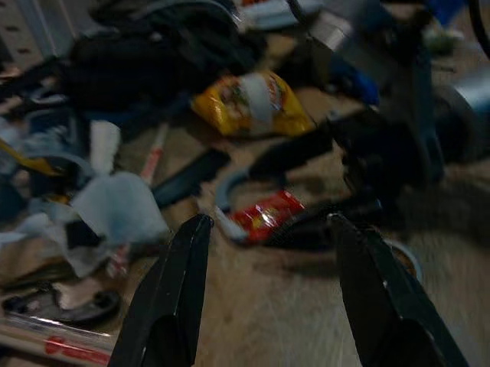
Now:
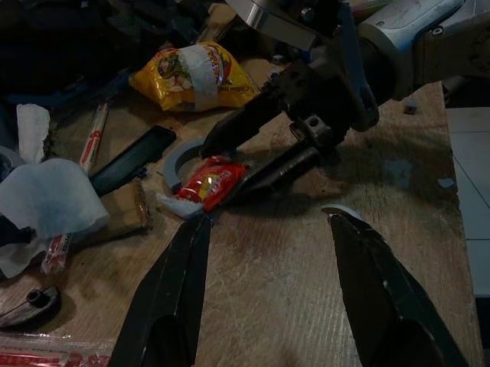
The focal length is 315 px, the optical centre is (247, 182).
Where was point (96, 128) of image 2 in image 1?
[157, 145]
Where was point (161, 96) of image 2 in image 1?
[222, 122]
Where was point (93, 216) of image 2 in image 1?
[153, 229]
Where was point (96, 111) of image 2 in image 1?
[157, 129]
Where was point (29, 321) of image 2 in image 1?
[92, 319]
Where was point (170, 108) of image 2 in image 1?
[228, 133]
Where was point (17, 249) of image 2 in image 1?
[86, 252]
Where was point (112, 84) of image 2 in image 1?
[174, 106]
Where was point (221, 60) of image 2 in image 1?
[278, 90]
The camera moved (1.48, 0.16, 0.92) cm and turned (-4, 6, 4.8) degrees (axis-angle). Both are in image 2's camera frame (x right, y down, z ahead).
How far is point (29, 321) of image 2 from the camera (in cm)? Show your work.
Match in image 1: (92, 319)
Lens distortion: small
Corrected for the turn = (92, 319) rotated by (4, -6, -4.8) degrees = (66, 315)
Parallax in x = 66 − 29 = 37 px
Pixels from centre = 66 − 247 = -181 px
Depth = (focal length × move right − pixels from centre × move ahead) ÷ parallax = (315 × 1.48 − (-181) × 0.92) ÷ 37 = (466.2 − (-166.52)) ÷ 37 = 632.72 ÷ 37 = 17.1 cm
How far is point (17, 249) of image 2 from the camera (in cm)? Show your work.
Match in image 1: (86, 252)
Lens distortion: small
Corrected for the turn = (86, 252) rotated by (4, -6, -4.8) degrees = (51, 248)
Parallax in x = 51 − 17 = 34 px
Pixels from centre = 51 − 247 = -196 px
Depth = (focal length × move right − pixels from centre × move ahead) ÷ parallax = (315 × 1.48 − (-196) × 0.92) ÷ 34 = (466.2 − (-180.32)) ÷ 34 = 646.52 ÷ 34 = 19.0 cm
